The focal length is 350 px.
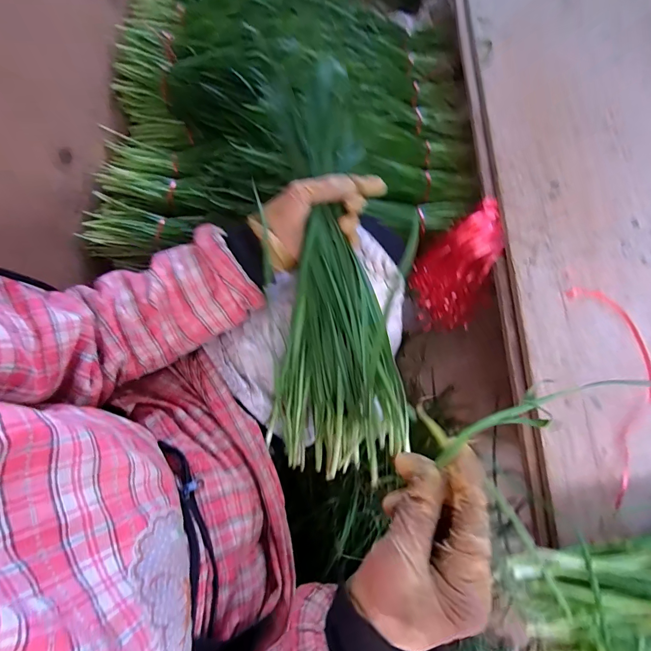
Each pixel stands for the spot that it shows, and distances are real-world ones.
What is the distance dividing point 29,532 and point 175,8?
3.222ft

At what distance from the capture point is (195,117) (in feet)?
2.206

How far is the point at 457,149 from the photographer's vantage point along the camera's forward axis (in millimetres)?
714

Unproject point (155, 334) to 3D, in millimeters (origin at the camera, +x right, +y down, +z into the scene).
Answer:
(-162, 8, 333)

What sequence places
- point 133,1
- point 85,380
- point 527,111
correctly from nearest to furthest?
1. point 85,380
2. point 527,111
3. point 133,1

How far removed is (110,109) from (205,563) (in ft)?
2.718

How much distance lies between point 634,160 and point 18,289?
76.1cm

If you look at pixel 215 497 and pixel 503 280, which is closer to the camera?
pixel 215 497

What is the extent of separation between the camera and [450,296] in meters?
0.540

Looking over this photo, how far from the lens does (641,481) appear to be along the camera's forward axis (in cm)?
36.8

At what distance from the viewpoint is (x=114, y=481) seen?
0.226 metres

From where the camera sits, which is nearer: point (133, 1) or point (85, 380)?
point (85, 380)

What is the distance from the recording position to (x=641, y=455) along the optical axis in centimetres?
37.9

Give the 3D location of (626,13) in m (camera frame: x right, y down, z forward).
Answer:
(0.539, -0.559, 0.621)

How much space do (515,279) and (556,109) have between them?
0.320m

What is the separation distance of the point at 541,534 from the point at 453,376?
1.586 ft

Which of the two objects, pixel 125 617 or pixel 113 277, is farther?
pixel 113 277

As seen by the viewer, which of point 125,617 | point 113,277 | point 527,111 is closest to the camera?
point 125,617

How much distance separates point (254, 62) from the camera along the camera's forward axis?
0.641 meters

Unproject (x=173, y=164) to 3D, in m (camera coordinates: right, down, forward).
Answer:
(-0.302, -0.321, 0.690)

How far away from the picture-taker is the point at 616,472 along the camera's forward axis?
0.373 metres

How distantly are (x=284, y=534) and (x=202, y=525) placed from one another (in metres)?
0.096

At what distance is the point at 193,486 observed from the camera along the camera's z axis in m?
0.310
